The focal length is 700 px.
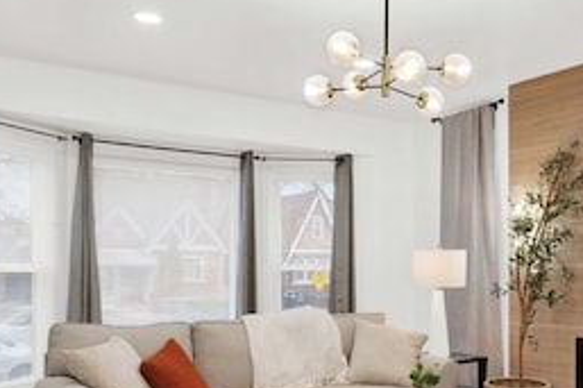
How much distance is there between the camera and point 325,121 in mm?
6087

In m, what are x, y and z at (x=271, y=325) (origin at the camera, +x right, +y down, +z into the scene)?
(-0.12, 0.83, 4.42)

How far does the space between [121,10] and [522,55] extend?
7.85 ft

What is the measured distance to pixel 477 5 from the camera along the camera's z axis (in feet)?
12.3

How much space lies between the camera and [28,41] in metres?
4.68

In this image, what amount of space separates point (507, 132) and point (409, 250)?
1.58m

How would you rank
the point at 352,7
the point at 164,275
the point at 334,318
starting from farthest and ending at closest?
the point at 164,275, the point at 334,318, the point at 352,7

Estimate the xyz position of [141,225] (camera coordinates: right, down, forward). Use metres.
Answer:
(-1.17, 0.29, 5.97)

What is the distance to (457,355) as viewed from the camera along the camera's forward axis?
5486mm

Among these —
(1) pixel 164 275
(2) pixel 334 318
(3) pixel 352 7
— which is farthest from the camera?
(1) pixel 164 275

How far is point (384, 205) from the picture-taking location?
6326 millimetres

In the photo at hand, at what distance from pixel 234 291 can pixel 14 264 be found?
170 centimetres

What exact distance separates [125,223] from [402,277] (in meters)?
2.40

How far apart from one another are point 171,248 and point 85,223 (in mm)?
789

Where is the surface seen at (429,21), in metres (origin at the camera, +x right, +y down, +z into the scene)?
(0.79, -0.94, 4.00)

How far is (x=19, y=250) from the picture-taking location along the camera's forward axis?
539cm

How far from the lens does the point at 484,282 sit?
5422 mm

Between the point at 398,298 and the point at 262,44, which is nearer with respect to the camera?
the point at 262,44

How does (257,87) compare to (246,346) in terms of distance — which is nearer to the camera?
(246,346)

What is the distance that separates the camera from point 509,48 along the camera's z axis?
4.40m

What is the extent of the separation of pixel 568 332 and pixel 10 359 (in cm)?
395

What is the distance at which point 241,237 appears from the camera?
608 cm
